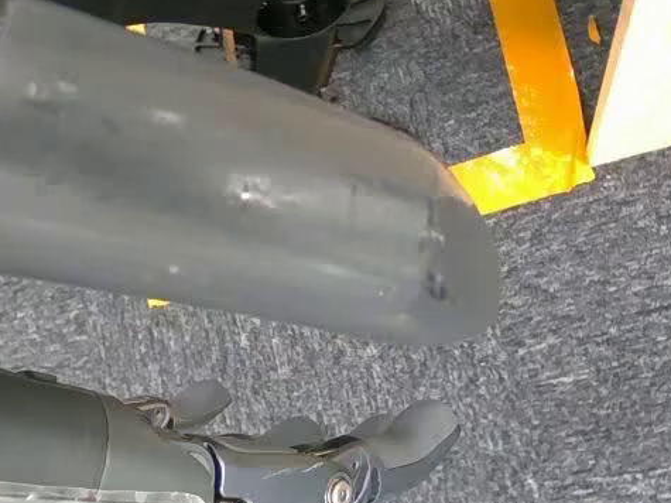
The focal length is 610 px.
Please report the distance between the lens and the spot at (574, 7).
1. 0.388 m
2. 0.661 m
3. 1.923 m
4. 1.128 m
2. 0.661 m
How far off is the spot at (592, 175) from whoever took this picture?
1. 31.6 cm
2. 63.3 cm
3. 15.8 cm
2. 63.3 cm
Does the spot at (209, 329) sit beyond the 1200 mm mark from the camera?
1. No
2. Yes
1. No
